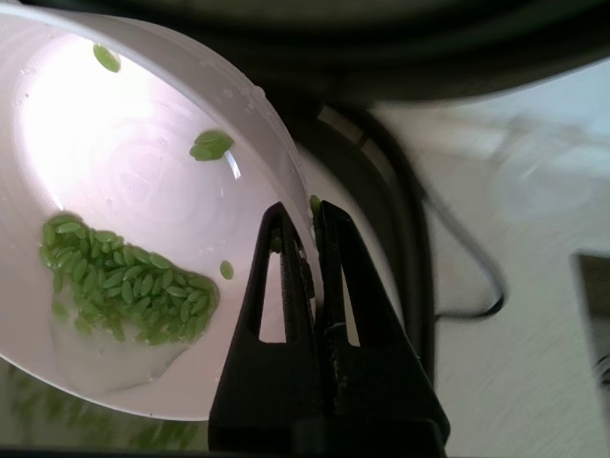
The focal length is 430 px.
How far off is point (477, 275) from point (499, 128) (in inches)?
5.62

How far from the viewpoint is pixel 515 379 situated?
1.261 feet

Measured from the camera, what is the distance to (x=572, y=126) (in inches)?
16.74

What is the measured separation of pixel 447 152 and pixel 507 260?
4.82 inches

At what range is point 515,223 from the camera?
46.0 centimetres

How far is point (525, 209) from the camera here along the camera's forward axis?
468 millimetres

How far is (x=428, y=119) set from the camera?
0.422 meters

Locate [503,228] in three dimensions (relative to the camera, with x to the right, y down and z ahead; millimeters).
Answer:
(199, -1, 454)

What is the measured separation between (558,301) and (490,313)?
0.249 feet

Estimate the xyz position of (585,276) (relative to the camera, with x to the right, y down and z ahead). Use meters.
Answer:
(0.286, 0.049, 0.465)

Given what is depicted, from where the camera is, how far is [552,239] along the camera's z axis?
0.462m

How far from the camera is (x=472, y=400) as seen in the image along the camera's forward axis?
36.7cm

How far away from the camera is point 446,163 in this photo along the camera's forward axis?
1.522ft

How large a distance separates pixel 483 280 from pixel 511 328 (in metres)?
0.049

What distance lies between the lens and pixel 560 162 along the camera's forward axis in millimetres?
468

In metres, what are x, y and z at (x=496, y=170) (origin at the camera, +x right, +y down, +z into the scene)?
(0.201, -0.062, 0.474)

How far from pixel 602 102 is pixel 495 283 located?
18.3 centimetres

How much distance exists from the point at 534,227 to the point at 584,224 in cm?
6.3
